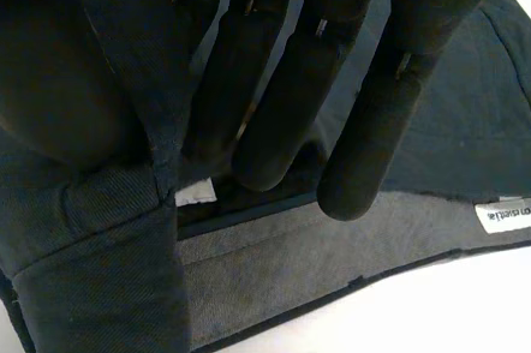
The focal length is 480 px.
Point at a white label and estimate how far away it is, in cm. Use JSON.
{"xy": [520, 214], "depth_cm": 27.9}
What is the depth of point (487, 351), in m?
0.235
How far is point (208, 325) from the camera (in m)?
0.193
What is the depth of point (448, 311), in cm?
23.6
